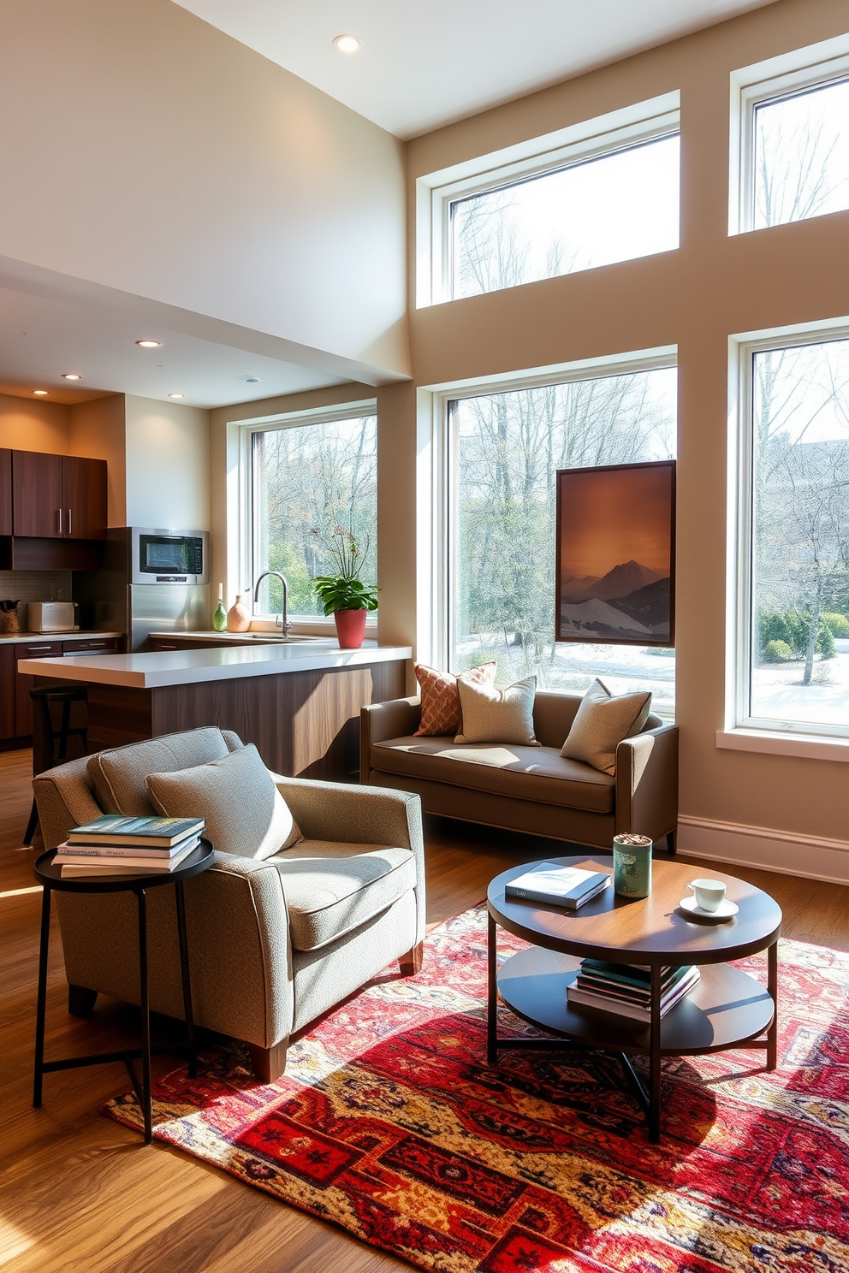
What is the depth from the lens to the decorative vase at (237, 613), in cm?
661.3
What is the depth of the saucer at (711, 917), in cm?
213.1
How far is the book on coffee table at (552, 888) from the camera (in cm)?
228.3
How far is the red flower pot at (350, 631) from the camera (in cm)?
487.9
